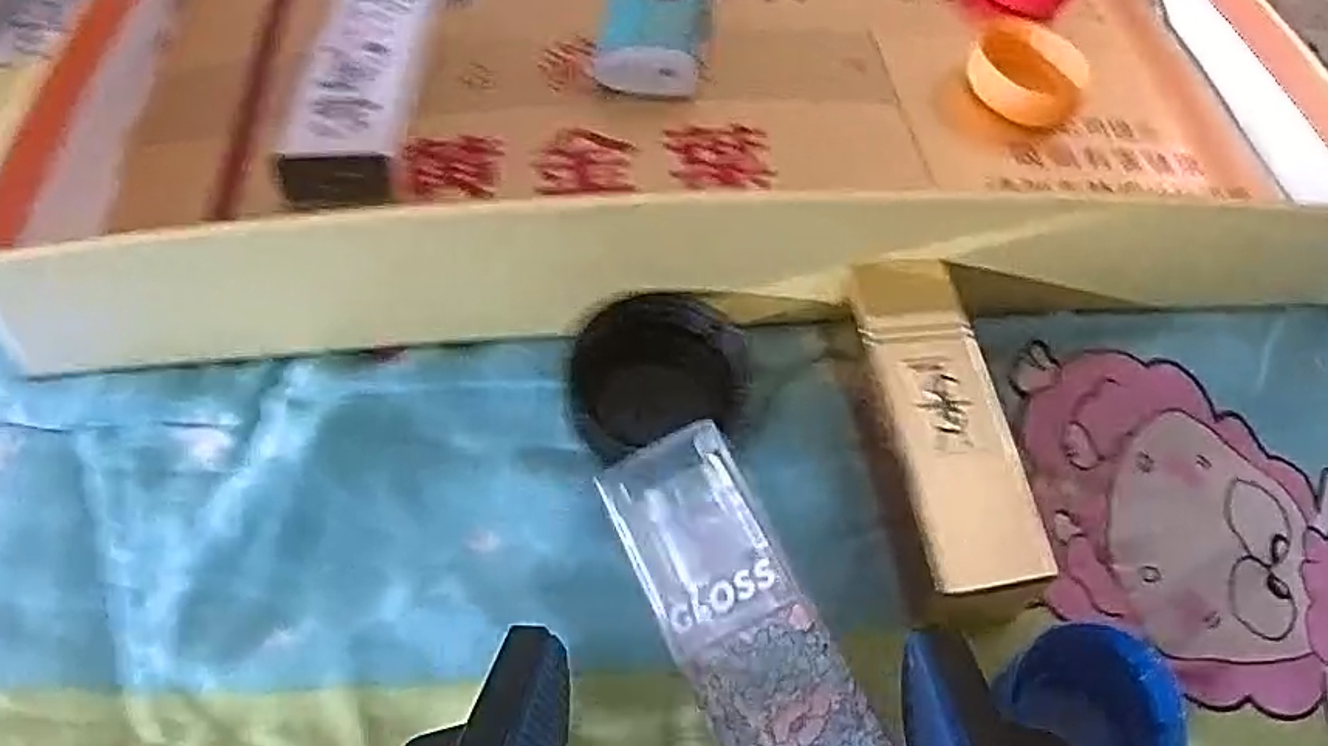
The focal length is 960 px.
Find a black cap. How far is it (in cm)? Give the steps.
Position in the image: (660, 383)
Edges: (565, 396), (745, 349)
Size in the image = sqrt((745 - 565)^2 + (396 - 349)^2) = 186 px
Physical size: about 3.0 cm
Depth = focal length * physical size / size in the image = 960 * 3.0 / 186 = 15.5 cm
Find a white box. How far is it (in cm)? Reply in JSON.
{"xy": [370, 65], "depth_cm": 18.1}
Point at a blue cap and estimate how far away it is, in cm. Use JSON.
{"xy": [1098, 708], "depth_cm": 13.5}
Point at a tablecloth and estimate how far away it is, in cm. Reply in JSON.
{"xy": [138, 584], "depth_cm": 12.8}
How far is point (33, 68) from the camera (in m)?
0.195
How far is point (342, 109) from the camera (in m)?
0.174
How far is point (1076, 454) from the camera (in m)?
0.165
